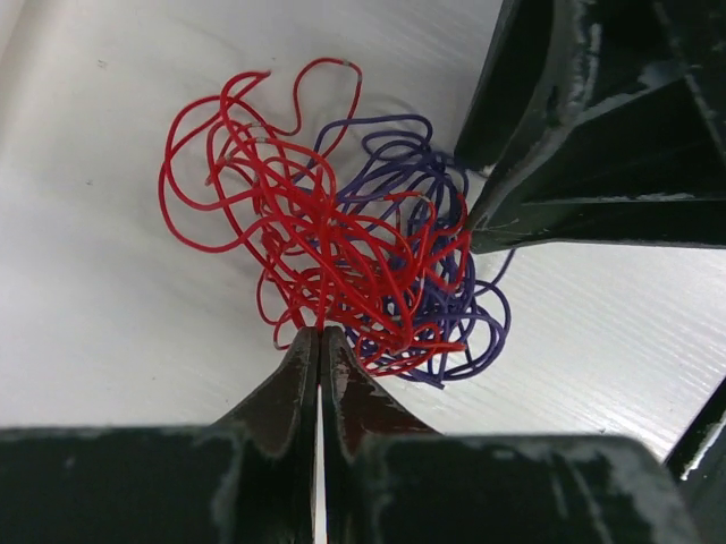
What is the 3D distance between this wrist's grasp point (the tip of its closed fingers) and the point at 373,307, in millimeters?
20

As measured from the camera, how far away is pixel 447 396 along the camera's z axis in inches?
8.20

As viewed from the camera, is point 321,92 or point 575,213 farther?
point 321,92

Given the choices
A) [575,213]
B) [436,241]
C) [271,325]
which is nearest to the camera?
[575,213]

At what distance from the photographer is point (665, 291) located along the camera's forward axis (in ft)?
0.685

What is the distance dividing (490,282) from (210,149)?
4.74 inches

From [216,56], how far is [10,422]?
0.560ft

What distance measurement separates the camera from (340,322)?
0.160 meters

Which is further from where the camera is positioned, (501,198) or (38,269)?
(38,269)

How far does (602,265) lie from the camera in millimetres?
204

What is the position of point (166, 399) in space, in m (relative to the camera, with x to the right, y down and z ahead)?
(-0.082, 0.053, 0.197)

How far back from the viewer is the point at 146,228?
0.603ft

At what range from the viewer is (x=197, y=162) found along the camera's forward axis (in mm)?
181

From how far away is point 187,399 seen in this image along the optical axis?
19.8cm

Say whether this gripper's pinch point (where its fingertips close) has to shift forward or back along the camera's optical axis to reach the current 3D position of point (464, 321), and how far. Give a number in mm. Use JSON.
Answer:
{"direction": "forward", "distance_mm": 47}

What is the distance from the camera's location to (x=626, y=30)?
0.085 meters

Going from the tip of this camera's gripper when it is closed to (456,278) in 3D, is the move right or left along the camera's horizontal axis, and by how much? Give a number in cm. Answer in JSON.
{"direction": "right", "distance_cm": 4.5}

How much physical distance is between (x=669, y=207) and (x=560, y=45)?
63mm

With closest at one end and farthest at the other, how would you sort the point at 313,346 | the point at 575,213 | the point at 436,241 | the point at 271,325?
the point at 313,346, the point at 575,213, the point at 436,241, the point at 271,325

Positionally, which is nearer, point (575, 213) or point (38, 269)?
point (575, 213)

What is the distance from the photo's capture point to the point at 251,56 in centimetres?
17.6

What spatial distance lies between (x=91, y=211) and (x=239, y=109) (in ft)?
0.228

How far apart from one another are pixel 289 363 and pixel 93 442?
0.078 meters

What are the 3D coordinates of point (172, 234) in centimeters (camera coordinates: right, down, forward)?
(-7.4, -1.5, 18.5)

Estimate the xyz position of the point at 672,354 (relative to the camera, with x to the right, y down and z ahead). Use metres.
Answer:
(0.130, 0.035, 0.214)

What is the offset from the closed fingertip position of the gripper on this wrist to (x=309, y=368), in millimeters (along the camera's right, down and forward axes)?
(1, 2, -44)

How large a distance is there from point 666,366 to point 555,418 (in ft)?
0.168
